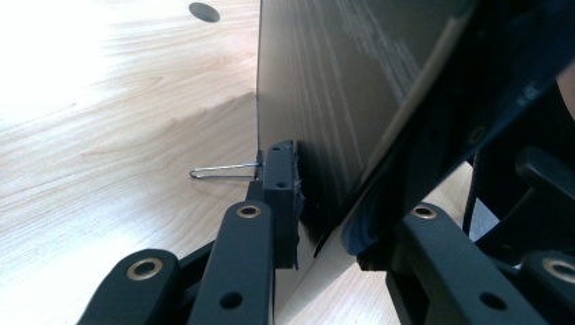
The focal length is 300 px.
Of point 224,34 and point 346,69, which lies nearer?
point 346,69

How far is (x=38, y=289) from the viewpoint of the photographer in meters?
0.206

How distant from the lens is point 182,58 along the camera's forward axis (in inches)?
15.35

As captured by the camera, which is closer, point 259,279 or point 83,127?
point 259,279

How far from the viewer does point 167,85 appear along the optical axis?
1.161 feet

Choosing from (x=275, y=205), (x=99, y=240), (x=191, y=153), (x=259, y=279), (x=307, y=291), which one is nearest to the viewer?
(x=259, y=279)

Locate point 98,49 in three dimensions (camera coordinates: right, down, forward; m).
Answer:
(-0.220, -0.132, 0.339)

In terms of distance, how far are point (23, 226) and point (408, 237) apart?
276mm

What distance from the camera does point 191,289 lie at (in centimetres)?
6.5

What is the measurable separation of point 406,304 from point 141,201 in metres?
0.256

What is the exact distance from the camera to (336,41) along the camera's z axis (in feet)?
0.244

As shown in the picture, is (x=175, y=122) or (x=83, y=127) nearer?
(x=83, y=127)

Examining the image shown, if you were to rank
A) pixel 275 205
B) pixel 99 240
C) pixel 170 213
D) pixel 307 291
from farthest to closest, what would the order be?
pixel 170 213 → pixel 99 240 → pixel 307 291 → pixel 275 205

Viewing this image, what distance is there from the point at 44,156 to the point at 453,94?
12.44 inches

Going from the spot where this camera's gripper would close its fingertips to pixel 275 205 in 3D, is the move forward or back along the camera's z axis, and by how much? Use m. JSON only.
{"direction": "back", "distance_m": 0.026}

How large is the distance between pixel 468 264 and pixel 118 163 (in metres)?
0.295

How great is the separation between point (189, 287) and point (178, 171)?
24.9 cm

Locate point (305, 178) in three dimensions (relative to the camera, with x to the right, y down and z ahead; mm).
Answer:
(6, 5, 100)

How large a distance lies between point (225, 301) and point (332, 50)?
0.209 ft

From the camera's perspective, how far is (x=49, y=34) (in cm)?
32.2

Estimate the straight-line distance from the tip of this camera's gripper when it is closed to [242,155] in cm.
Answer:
24.3

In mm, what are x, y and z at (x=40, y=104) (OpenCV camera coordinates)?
(-234, -55, 276)

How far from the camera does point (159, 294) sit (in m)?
0.053

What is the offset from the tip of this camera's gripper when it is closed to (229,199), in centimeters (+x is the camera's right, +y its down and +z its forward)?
(-7.0, 3.7, 19.5)

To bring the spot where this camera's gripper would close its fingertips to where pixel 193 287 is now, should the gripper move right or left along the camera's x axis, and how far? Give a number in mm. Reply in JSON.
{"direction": "left", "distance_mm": 31}

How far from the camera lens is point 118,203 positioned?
0.258 meters

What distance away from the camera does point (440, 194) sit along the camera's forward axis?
1.529ft
